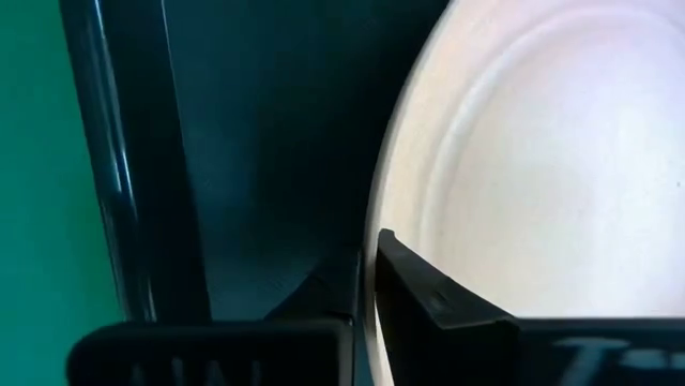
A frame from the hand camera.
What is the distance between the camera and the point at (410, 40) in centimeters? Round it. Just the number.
13
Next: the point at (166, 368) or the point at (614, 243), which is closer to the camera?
point at (166, 368)
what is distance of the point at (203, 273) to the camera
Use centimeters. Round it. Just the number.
12
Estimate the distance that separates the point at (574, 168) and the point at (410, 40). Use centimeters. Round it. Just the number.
9
